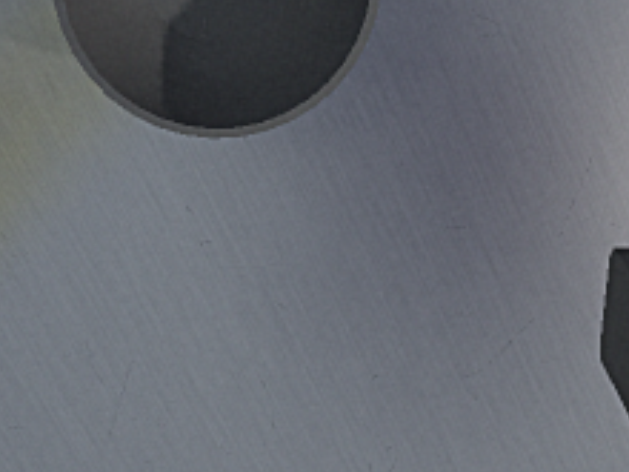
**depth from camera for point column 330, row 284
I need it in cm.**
About 42.4 centimeters.

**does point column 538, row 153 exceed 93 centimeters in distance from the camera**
No.

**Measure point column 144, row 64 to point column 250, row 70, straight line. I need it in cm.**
About 3.4 centimeters.

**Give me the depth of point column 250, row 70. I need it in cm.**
About 38.3 centimeters.

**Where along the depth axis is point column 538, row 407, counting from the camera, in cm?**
About 44.7 centimeters.

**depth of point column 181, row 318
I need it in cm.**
About 42.6 centimeters.

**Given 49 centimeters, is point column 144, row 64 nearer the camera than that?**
Yes.

